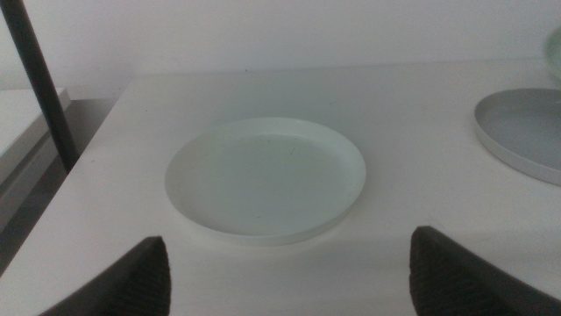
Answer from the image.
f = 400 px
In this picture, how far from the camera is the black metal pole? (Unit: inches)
about 13.9 inches
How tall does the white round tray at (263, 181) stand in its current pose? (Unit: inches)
about 0.7 inches
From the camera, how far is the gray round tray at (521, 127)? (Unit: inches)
about 18.0 inches
